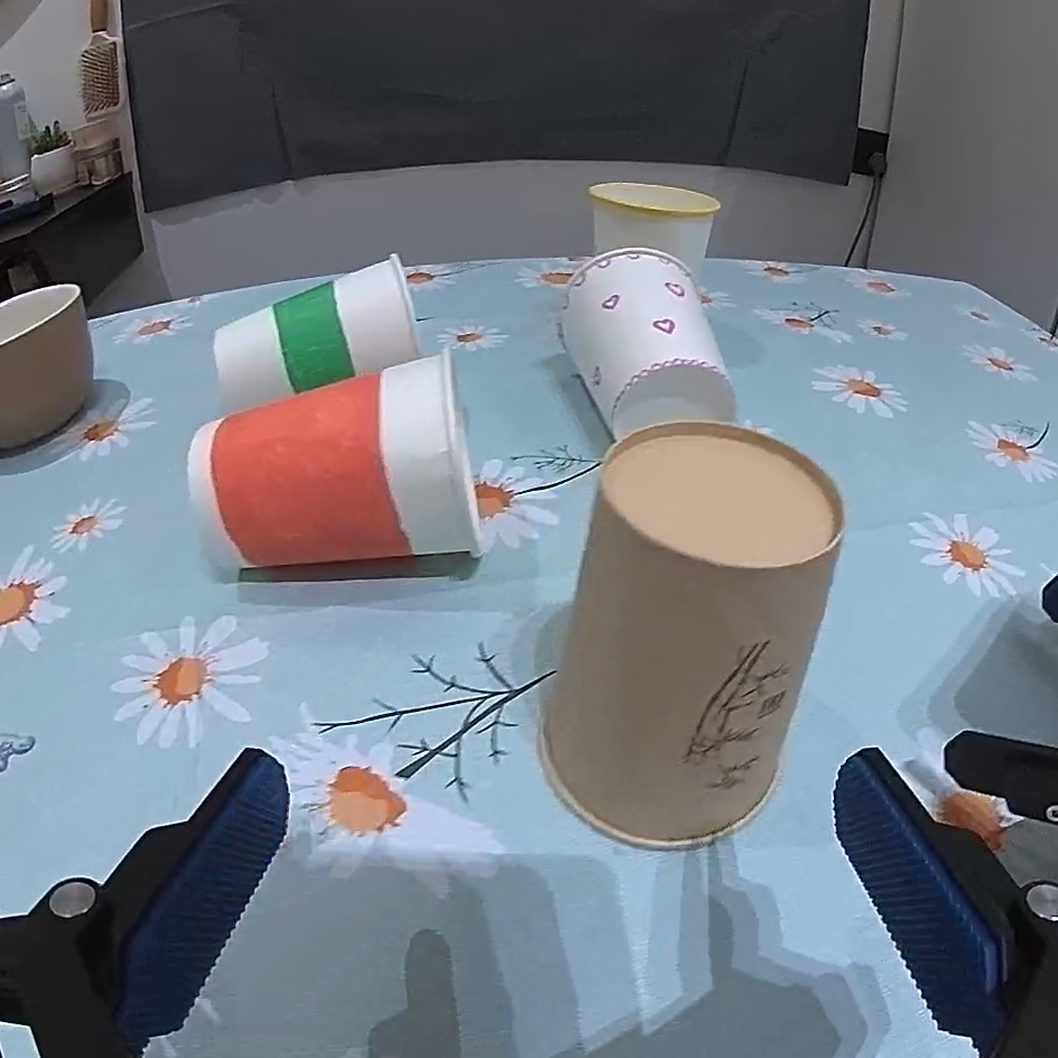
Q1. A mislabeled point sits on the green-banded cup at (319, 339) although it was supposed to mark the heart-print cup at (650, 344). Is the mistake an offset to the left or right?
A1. left

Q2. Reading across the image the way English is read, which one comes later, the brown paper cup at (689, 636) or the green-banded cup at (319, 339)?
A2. the brown paper cup

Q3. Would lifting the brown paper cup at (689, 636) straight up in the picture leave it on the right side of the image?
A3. yes

